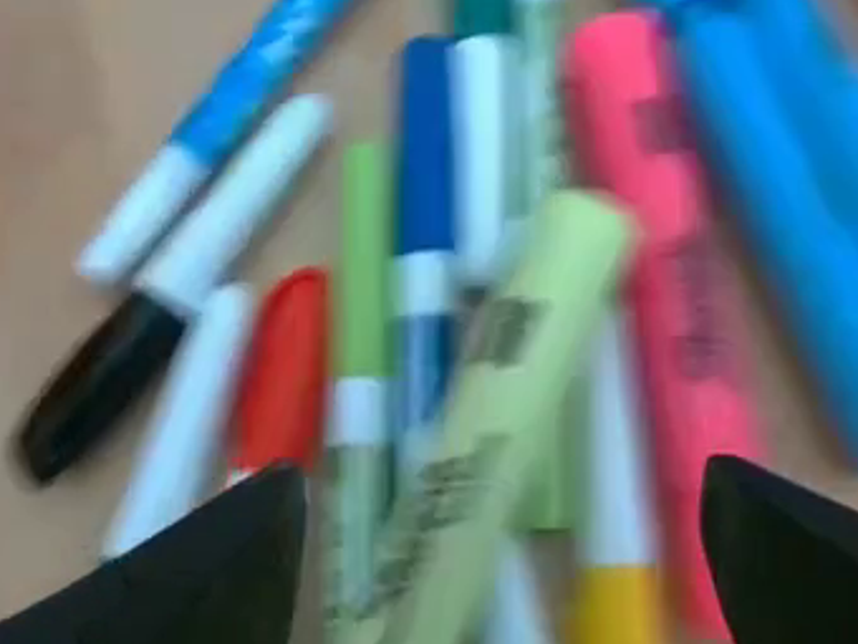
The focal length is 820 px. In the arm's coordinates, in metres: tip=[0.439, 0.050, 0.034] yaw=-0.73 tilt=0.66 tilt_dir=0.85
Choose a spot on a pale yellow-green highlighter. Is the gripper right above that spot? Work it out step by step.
Pale yellow-green highlighter: at (452, 511)
Going straight down, the gripper lands at: (487, 502)
Error right in the image ~ -0.005 m
Error up in the image ~ -0.002 m
Image right, in the arm's axes = (cos(yaw), sin(yaw)) = (cos(-0.73), sin(-0.73)) = (0.745, -0.667)
Image up, in the arm's axes = (-sin(yaw), cos(yaw)) = (0.667, 0.745)
Move = error right * image right + error up * image up = -0.005 * (0.745, -0.667) + (-0.002) * (0.667, 0.745) = (-0.005, 0.002) m
Target = tip + move = (0.439, 0.050) + (-0.005, 0.002) = (0.434, 0.052) m
Length of the move = sqrt((-0.005)**2 + 0.002**2) = 0.005 m
Lined up (within 0.02 m)? 0.005 < 0.02, so yes
